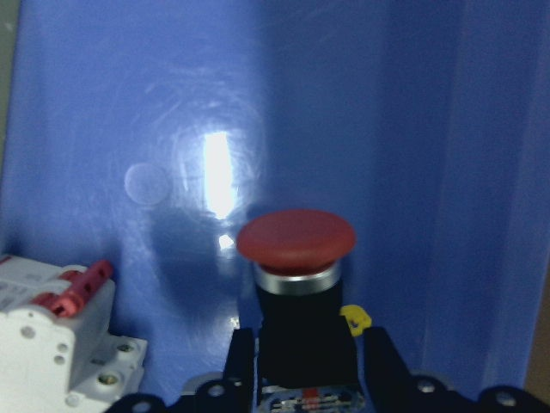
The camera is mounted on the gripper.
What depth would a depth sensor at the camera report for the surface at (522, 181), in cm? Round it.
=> 12
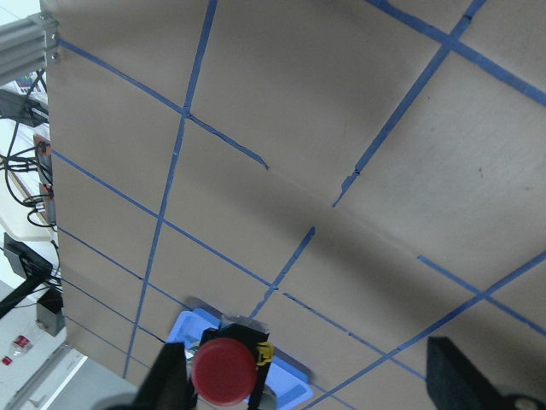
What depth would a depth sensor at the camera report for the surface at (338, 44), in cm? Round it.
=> 41
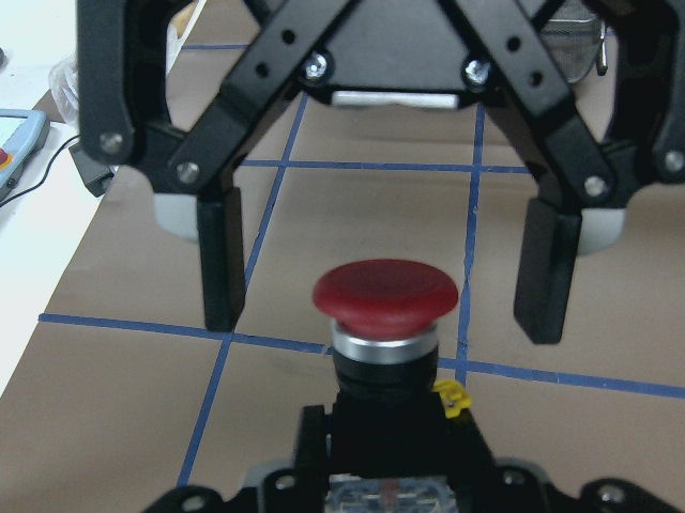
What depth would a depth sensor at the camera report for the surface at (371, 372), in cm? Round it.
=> 13
